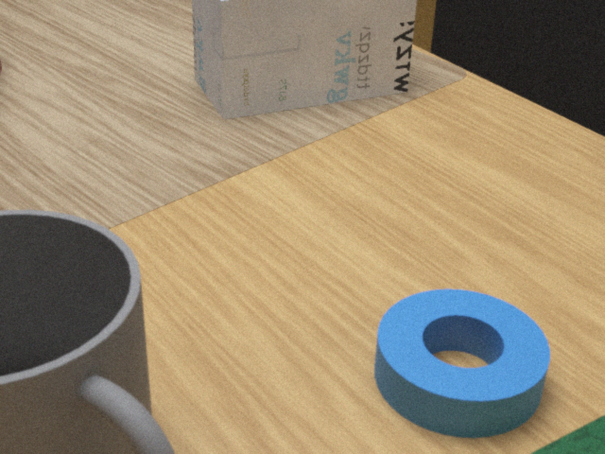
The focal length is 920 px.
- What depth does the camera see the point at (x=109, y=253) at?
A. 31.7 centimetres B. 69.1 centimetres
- A. 31.7 centimetres
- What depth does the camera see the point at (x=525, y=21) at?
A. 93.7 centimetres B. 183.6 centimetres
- A. 93.7 centimetres
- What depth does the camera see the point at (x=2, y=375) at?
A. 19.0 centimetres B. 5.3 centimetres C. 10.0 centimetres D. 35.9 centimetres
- D. 35.9 centimetres
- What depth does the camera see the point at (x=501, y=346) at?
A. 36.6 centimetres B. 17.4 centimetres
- A. 36.6 centimetres
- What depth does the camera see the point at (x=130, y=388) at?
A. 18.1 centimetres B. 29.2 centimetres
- B. 29.2 centimetres
